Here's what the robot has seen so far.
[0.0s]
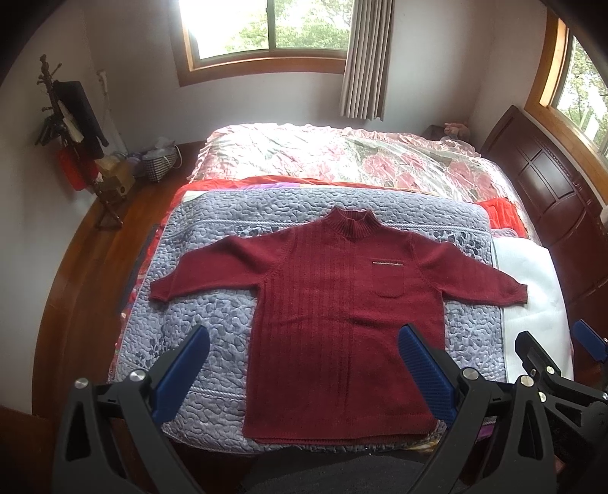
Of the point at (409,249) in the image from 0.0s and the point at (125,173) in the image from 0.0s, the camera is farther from the point at (125,173) in the image from 0.0s.
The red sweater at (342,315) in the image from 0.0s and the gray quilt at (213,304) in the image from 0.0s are 31 cm apart.
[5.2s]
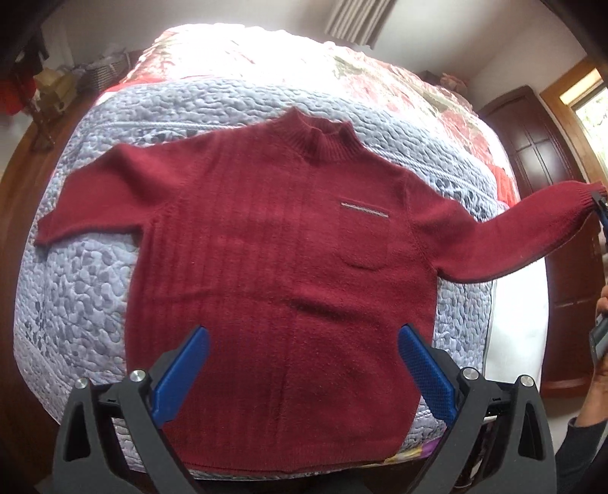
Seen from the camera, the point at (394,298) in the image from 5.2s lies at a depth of 34 cm.
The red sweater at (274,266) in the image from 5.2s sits 31 cm from the camera.
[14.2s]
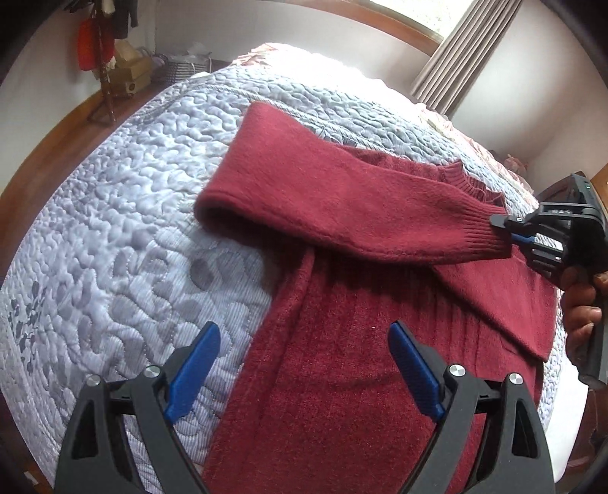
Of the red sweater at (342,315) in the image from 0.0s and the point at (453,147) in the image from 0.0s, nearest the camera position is the red sweater at (342,315) in the image from 0.0s.
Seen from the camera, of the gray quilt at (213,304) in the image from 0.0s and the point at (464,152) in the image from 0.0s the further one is the point at (464,152) in the image from 0.0s.
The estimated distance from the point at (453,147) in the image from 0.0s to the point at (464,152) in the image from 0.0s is 10 cm.
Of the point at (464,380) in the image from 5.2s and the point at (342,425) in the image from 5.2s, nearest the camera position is the point at (464,380) in the image from 5.2s.
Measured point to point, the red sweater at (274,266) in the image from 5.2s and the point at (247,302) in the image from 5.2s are 6 cm apart.
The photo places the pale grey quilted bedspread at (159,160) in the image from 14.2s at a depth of 20 cm.
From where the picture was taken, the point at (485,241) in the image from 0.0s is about 61 cm away.
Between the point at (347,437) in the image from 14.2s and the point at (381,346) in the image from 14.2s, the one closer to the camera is the point at (347,437) in the image from 14.2s.
